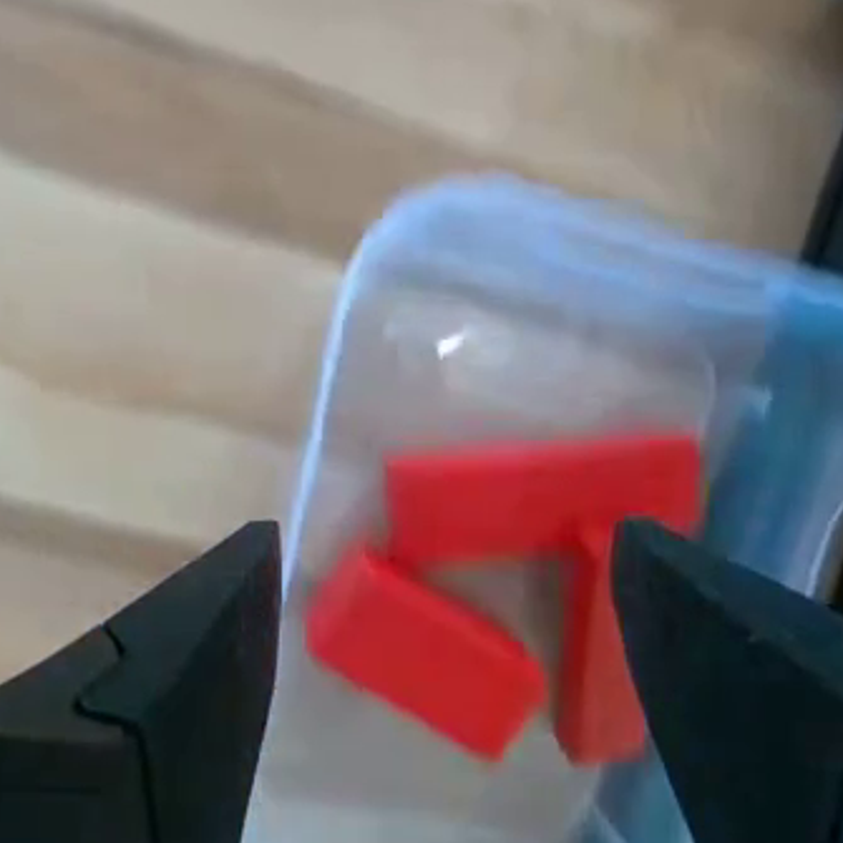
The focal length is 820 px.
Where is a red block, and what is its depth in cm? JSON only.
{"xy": [403, 640], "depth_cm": 21.4}
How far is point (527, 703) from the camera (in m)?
0.22
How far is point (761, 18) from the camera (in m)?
0.24
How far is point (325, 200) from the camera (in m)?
0.23
